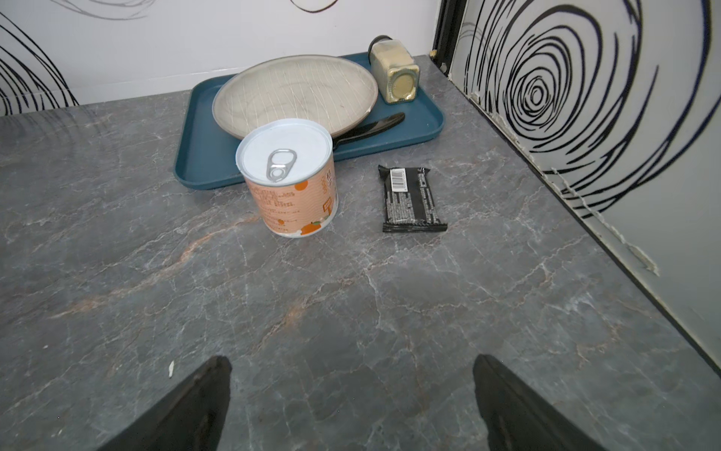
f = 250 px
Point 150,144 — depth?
Approximately 31 centimetres.
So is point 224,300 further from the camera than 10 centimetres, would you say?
Yes.
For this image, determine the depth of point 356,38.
Approximately 43 centimetres.
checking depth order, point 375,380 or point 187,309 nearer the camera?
Point 375,380.
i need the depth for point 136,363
Approximately 17 centimetres.
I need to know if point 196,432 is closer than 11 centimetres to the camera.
Yes.
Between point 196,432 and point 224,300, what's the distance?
Approximately 13 centimetres.
